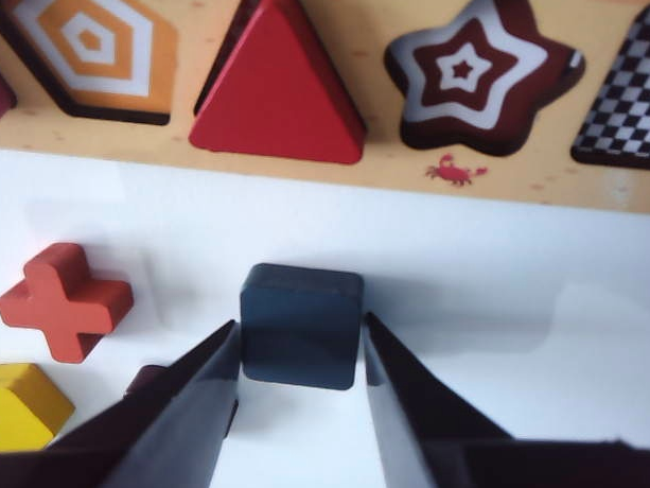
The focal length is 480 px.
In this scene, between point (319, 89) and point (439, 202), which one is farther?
point (439, 202)

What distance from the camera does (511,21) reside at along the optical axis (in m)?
0.086

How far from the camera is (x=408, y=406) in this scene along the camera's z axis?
7.0cm

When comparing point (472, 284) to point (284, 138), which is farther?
point (472, 284)

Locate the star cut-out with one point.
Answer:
(477, 77)

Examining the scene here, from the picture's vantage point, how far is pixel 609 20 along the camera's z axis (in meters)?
0.080

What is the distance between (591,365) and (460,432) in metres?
0.100

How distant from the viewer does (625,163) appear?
0.340 ft

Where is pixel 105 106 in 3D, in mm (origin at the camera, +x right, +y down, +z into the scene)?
(-50, -31, 111)

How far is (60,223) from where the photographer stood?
0.445 ft

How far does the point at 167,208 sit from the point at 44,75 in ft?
0.134

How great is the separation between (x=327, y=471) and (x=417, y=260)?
0.306ft

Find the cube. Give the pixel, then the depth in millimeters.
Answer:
[300,324], 122 millimeters

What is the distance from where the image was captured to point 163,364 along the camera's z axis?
0.159m

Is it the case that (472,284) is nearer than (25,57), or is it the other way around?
(25,57)

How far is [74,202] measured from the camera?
0.433 feet

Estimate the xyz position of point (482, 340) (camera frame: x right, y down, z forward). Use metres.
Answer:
(0.046, 0.028, 0.141)

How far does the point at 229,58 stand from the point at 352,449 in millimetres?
135

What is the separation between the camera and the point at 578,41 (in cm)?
8.4
